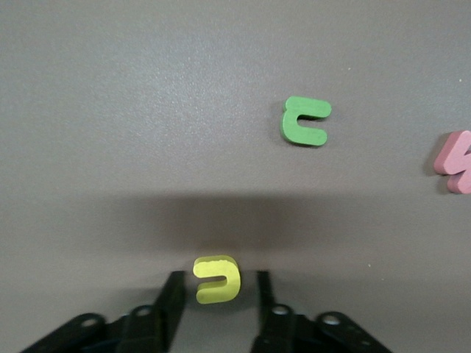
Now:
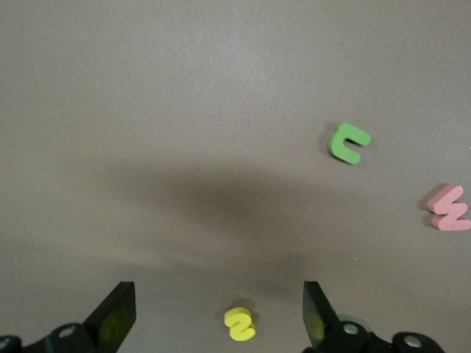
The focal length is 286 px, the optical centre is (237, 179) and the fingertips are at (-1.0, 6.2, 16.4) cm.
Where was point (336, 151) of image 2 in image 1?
[293, 136]
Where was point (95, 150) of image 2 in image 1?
out of view
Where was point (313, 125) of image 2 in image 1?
[254, 113]
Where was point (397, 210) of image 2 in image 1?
[398, 186]
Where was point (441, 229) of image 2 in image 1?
[464, 192]
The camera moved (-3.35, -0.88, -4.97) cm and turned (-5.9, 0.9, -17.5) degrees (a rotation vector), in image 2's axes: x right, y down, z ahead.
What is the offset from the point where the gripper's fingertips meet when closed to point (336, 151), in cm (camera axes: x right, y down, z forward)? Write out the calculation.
In image 1: (293, 136)
Lens distortion: small
Corrected for the turn = (293, 136) rotated by (5.9, -0.9, 17.5) degrees = (304, 125)
Shift in x = 304 - 336 = -32 px
Pixels from centre = 304 - 237 = 67 px
Depth = (focal length × move right - pixels from centre × move ahead) / shift = (286 × (-3.35) - 67 × (-4.97)) / (-32) = (-958.1 - (-332.99)) / (-32) = -625.11 / (-32) = 19.5 cm
Right of the camera = (x - centre x) × depth / focal length = (336 - 237) × 19.5 / 286 = 6.8 cm
Down from the camera = (y - centre y) × depth / focal length = (151 - 179) × 19.5 / 286 = -1.9 cm
Offset = (right, down, depth) - fingertips = (6.8, -1.9, 19.5) - (-1.0, 6.2, 16.4) = (7.8, -8.1, 3.1) cm
Is that point where the fingertips would close? no
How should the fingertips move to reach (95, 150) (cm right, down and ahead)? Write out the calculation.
In image 1: out of view, so can't triangulate
Depth by eye ≈ 19.3 cm
Right of the camera = (x - centre x) × depth / focal length = (95 - 237) × 19.3 / 286 = -9.6 cm
Down from the camera = (y - centre y) × depth / focal length = (150 - 179) × 19.3 / 286 = -2.0 cm
Offset = (right, down, depth) - fingertips = (-9.6, -2.0, 19.3) - (-1.0, 6.2, 16.4) = (-8.6, -8.2, 2.9) cm
Is that point where the fingertips would close? no
